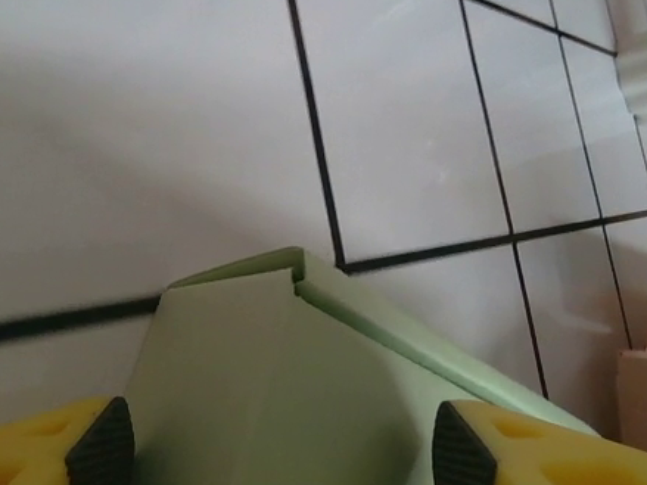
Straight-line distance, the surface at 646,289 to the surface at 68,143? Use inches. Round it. 13 in
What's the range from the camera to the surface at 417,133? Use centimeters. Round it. 19 cm
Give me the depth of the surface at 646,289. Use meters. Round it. 0.33 m
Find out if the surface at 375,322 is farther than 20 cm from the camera no
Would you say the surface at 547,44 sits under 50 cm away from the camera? yes
